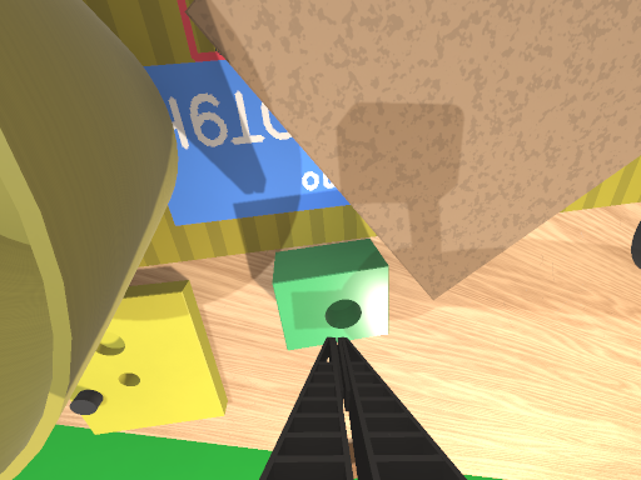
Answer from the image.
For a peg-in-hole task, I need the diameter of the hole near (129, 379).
About 1.4 cm
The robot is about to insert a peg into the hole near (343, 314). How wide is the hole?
About 2.1 cm
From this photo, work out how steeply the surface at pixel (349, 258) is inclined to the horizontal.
About 90 degrees
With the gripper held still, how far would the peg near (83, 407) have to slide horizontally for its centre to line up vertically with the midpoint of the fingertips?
About 18.4 cm
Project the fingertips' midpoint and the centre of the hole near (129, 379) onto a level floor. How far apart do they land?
About 15.1 cm
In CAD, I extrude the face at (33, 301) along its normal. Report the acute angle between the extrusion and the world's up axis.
About 77 degrees
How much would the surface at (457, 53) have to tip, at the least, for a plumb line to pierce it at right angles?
About 0 degrees
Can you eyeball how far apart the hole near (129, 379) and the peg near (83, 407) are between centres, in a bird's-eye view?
About 3.2 cm
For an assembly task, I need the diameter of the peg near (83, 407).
About 1.6 cm
